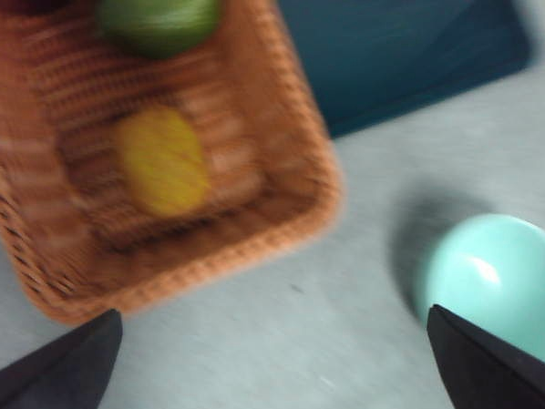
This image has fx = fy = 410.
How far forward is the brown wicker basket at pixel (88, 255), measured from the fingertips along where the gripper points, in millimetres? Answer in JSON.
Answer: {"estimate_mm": 139}
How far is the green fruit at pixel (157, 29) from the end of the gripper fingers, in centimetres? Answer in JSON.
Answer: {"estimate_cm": 21.9}
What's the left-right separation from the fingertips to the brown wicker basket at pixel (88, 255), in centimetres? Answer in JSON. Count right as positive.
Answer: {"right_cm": -12.3}
